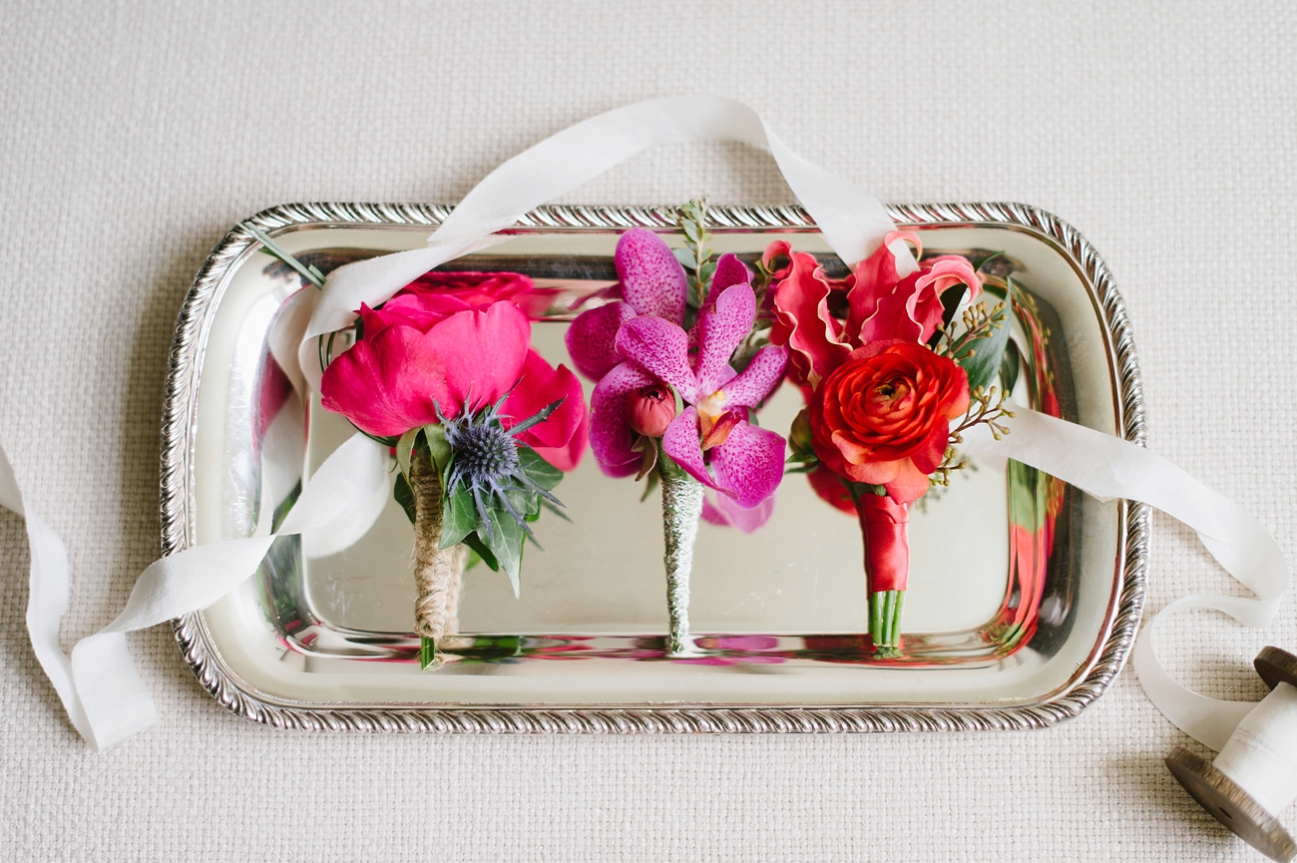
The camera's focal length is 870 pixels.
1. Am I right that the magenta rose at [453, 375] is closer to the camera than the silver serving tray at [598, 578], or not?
yes
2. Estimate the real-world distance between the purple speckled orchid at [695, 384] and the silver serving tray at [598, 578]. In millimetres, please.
73
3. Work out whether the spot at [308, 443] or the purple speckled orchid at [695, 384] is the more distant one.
spot at [308, 443]
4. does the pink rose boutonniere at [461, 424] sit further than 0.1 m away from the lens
yes
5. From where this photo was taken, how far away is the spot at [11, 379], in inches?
11.1
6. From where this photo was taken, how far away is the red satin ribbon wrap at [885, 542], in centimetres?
26.2
